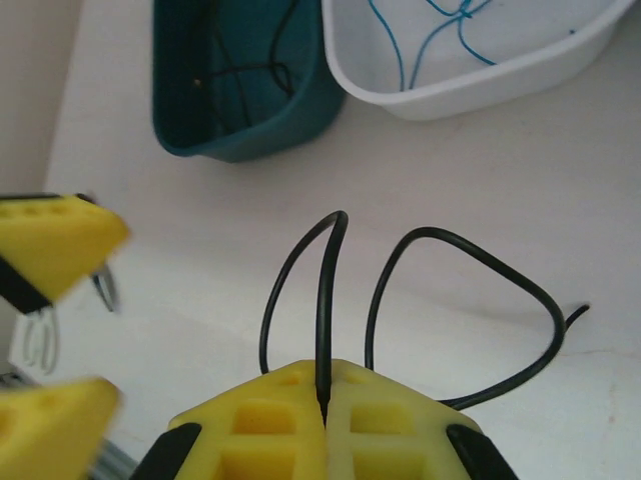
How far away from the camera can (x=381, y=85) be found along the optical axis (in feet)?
0.935

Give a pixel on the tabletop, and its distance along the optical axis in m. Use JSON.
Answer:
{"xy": [501, 200], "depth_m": 0.244}

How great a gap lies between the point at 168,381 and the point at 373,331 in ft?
0.726

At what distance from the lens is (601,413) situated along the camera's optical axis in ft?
0.680

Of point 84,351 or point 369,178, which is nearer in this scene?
point 369,178

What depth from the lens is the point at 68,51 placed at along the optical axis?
0.605 meters

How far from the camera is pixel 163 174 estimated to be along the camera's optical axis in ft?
1.364

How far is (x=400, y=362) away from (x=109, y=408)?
19.1 centimetres

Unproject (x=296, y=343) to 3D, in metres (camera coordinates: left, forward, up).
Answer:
(0.017, 0.309, -0.081)

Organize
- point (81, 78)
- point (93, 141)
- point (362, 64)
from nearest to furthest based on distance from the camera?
point (362, 64)
point (93, 141)
point (81, 78)

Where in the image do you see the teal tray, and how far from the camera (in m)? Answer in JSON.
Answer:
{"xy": [300, 135], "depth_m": 0.298}

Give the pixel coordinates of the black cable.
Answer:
(325, 290)

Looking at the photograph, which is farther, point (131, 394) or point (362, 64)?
point (131, 394)

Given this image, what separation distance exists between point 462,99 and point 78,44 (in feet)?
1.827

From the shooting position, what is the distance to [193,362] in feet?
1.193

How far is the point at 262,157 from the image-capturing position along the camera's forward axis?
1.140 ft

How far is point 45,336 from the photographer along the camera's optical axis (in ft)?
1.639

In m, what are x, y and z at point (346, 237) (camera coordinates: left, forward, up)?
(-0.021, 0.297, 0.002)

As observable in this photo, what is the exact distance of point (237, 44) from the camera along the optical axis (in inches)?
14.76

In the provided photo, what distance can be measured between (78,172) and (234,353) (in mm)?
345
